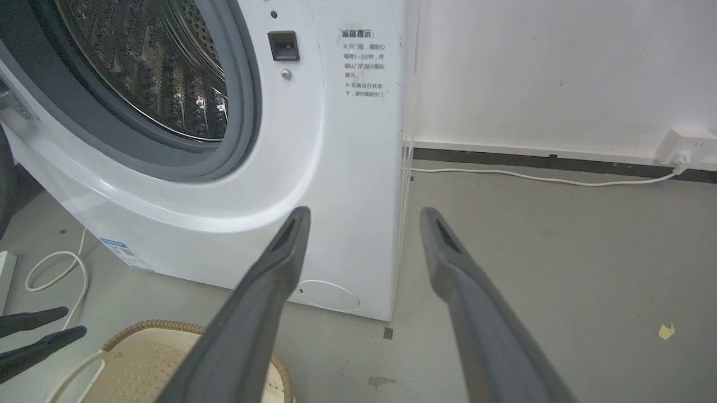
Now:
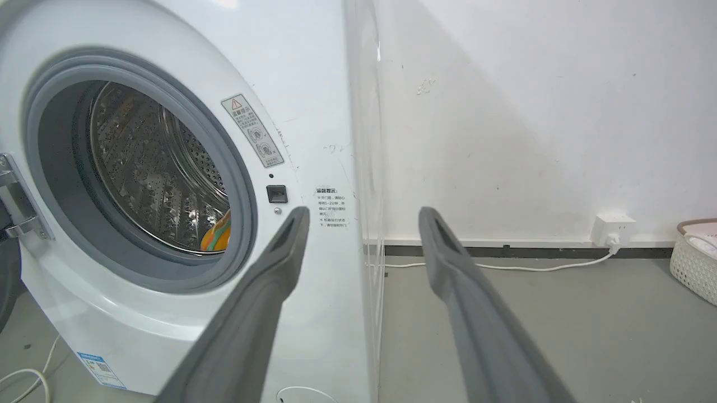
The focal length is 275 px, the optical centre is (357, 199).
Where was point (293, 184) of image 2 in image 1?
[306, 25]
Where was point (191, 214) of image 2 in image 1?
[199, 100]
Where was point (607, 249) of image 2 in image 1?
[671, 169]
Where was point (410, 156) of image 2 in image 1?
[457, 35]
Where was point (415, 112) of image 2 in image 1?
out of view
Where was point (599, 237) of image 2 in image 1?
[666, 153]
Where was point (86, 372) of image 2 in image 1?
[115, 256]
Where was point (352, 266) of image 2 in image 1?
[385, 154]
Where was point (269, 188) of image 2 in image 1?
[272, 36]
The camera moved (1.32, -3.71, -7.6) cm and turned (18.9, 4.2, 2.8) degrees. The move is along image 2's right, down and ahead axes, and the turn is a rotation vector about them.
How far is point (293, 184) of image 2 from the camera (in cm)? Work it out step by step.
Match in image 1: (306, 25)
Lens distortion: small
Corrected for the turn = (306, 25) rotated by (-18.9, -4.2, -2.8) degrees = (287, 134)
Disparity in y = 134 - 184 = -50 px
Pixels from centre = 134 - 199 = -65 px
Depth = (focal length * move down - pixels from centre * move ahead) / disparity = (275 * (-3.71) - (-65) * (-7.6)) / (-50) = (-1020.25 - 494) / (-50) = -1514.25 / (-50) = 30.3 cm
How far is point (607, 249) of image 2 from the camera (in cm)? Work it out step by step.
Match in image 1: (671, 169)
Lens distortion: too large to triangulate
Depth: about 82.8 cm
